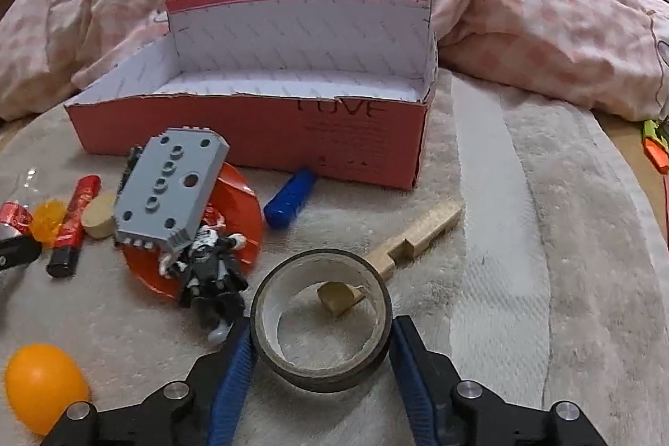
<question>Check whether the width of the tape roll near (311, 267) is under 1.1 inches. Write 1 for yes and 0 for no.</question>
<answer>0</answer>
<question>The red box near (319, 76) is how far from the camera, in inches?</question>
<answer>11.6</answer>
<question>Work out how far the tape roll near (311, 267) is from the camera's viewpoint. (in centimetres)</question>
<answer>12.3</answer>
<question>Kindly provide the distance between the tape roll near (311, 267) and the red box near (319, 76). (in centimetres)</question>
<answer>23.5</answer>
